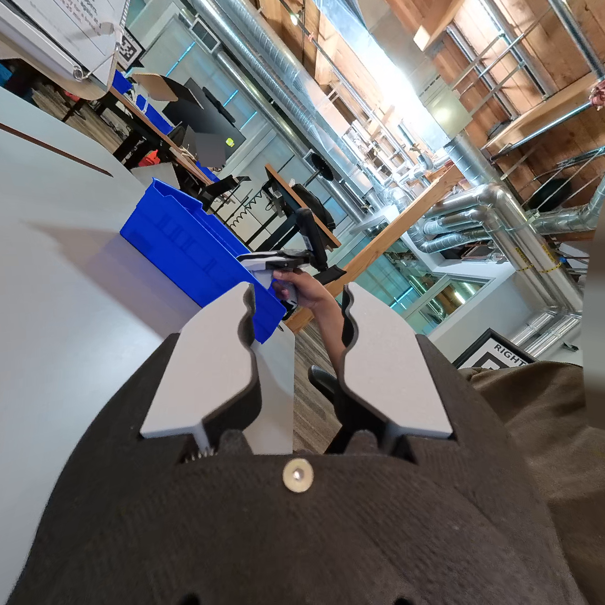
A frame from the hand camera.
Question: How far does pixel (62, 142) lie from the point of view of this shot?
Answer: Approx. 0.49 m.

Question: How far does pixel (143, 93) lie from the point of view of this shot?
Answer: Approx. 2.21 m.

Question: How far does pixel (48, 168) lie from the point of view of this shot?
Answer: Approx. 0.37 m.

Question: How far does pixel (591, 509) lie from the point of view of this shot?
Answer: Approx. 0.21 m.

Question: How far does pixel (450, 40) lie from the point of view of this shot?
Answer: Approx. 2.53 m.

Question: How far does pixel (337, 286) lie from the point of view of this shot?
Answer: Approx. 3.02 m.

